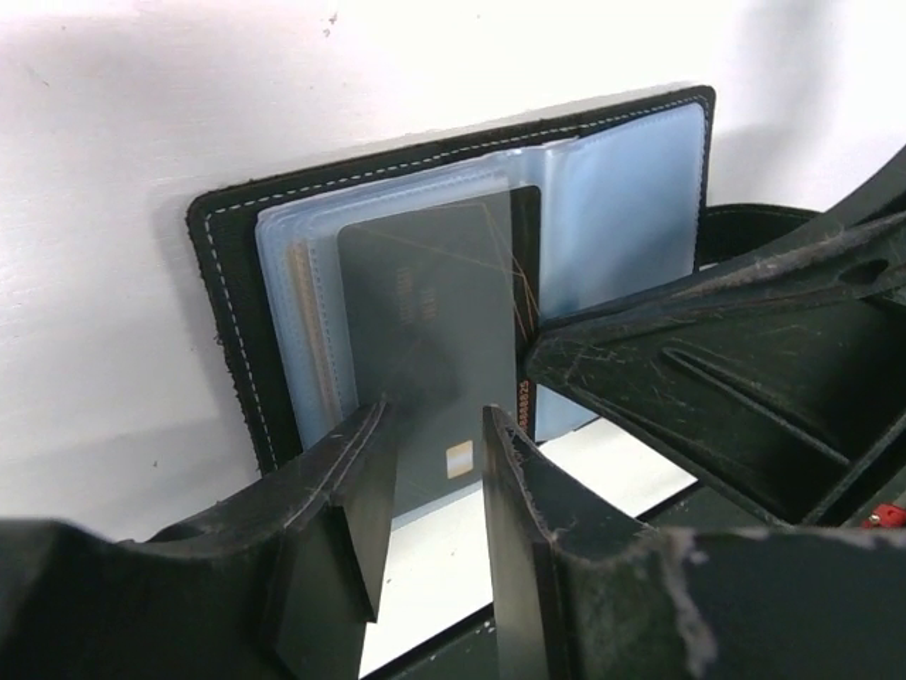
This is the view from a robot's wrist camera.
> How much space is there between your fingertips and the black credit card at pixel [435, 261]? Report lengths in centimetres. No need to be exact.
It's 4 cm.
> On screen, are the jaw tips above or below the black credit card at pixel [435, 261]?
In the photo, the jaw tips are below the black credit card at pixel [435, 261].
